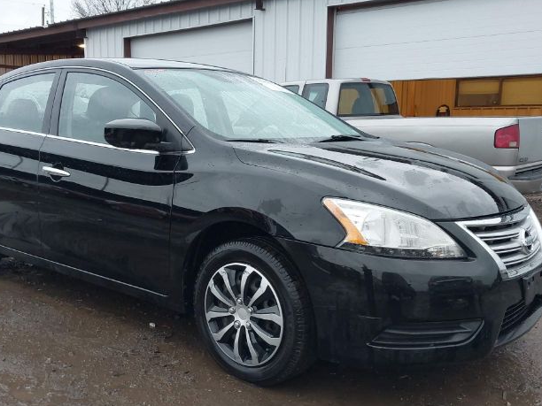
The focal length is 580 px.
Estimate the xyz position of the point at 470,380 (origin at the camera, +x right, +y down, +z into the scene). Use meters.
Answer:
(1.03, 0.92, 3.03)

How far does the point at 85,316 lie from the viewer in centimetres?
381

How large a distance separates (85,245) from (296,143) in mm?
1422

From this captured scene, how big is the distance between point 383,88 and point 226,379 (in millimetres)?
6338

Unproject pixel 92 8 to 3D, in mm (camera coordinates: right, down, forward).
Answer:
(-16853, -18390, 54970)

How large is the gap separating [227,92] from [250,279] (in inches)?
56.1

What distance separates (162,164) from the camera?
314cm

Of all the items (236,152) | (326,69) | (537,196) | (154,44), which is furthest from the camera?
(154,44)

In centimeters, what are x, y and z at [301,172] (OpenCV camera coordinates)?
(14, -15, 276)

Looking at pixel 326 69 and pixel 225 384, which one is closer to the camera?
pixel 225 384

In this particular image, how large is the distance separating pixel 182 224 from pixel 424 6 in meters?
8.76

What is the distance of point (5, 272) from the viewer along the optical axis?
4761mm

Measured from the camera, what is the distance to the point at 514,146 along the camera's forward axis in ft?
20.2

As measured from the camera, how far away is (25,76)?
13.9 feet

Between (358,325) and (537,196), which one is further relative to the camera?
(537,196)

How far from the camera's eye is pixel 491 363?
3.23 m

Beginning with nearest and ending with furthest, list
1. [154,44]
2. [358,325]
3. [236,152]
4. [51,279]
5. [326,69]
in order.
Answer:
[358,325] → [236,152] → [51,279] → [326,69] → [154,44]

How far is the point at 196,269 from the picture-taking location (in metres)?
3.12

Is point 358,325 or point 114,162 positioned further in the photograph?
point 114,162

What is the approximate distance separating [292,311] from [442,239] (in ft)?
2.40

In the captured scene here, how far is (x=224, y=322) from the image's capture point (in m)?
2.99

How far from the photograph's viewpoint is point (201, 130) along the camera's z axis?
316cm

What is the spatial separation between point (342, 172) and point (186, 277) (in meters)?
1.02
